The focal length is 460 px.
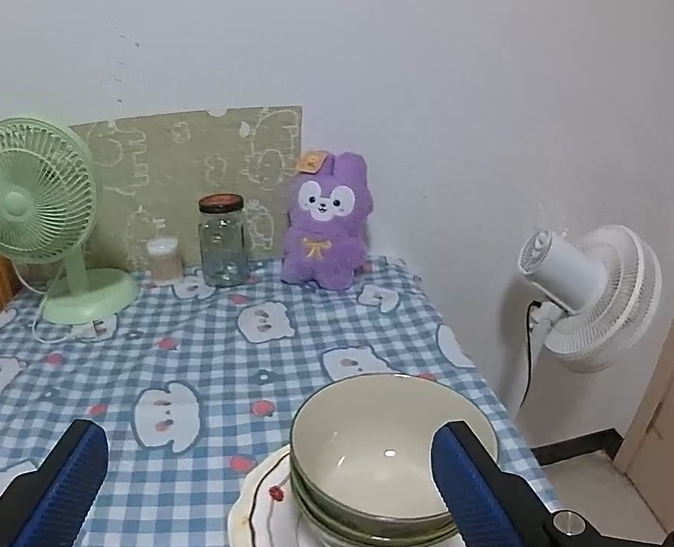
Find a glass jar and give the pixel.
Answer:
(224, 241)

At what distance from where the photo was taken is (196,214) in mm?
781

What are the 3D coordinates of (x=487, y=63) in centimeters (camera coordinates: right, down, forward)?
(28.7, -38.5, 76.4)

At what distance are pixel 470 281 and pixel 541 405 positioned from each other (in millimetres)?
493

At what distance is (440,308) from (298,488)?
0.749 metres

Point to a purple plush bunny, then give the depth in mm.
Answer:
[329,222], 718 mm

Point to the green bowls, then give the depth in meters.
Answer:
(389, 463), 0.289 meters

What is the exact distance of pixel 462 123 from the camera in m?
0.803

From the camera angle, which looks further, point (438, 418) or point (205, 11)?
point (205, 11)

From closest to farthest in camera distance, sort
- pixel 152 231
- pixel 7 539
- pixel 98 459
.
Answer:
pixel 7 539, pixel 98 459, pixel 152 231

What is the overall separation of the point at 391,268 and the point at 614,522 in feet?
3.539

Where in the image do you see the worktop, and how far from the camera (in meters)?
[190, 357], 0.554 meters

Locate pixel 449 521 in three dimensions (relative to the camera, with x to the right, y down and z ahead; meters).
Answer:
(0.065, 0.131, 0.220)

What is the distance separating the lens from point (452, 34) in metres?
0.734

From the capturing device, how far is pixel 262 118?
0.739 m

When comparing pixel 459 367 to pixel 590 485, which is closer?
pixel 459 367

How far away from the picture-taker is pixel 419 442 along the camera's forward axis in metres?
0.295

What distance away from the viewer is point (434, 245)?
891 mm

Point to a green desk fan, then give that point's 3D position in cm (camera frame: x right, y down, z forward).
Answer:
(28, 207), at (-39.1, -9.2, 49.6)

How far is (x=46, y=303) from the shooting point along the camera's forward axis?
0.637 meters

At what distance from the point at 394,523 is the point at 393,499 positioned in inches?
2.28

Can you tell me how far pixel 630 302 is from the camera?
67.0 centimetres
